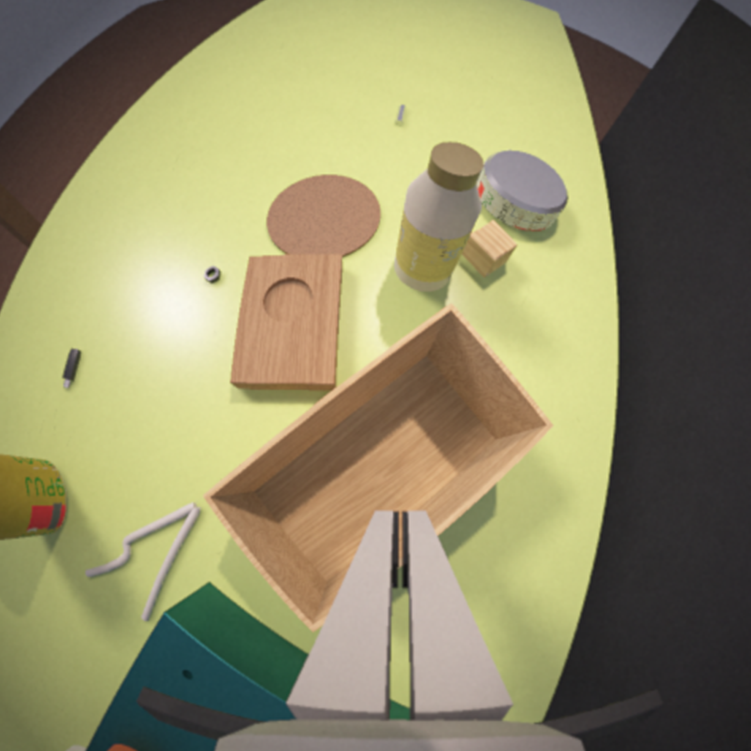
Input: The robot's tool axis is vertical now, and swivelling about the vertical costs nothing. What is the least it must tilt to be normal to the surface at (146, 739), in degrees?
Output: Approximately 0°
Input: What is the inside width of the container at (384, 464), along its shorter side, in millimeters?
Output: Approximately 79 mm
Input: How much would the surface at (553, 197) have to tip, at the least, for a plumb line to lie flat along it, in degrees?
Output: Approximately 89°
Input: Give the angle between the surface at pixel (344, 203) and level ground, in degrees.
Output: Approximately 0°
